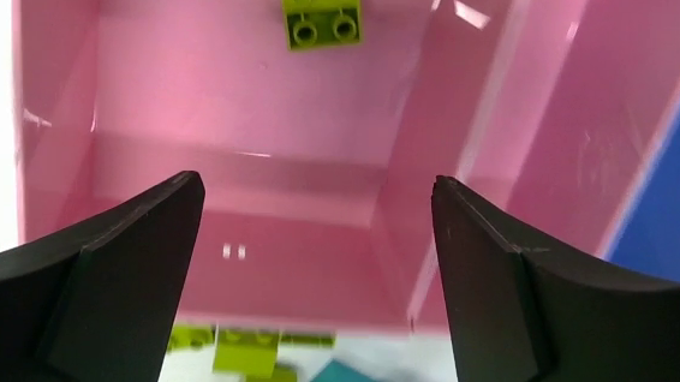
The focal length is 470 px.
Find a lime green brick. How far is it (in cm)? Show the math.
Location: (243, 352)
Edge pixels: (216, 348), (276, 355)
Size in the image = √((276 − 216)² + (355 − 348)²) = 60 px
True size ≈ 3.1 cm
Distance from the camera = focal length × true size / size in the image = 470 × 3.1 / 60 = 24.3 cm
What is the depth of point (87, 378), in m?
0.083
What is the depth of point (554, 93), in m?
0.236
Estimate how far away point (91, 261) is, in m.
0.084
